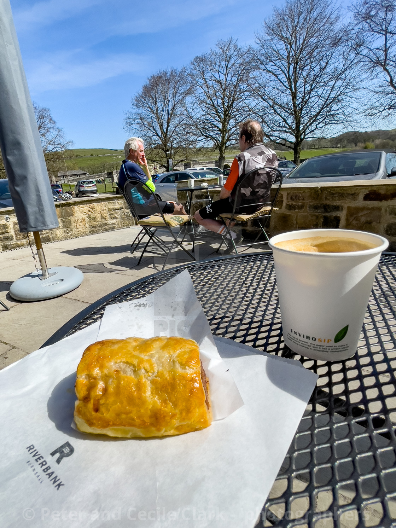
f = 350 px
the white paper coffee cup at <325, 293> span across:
0.07m.
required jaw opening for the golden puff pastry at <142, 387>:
0.10m.
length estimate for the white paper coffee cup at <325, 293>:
0.10m.
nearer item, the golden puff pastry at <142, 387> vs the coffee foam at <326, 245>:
The golden puff pastry.
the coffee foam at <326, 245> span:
0.09m.
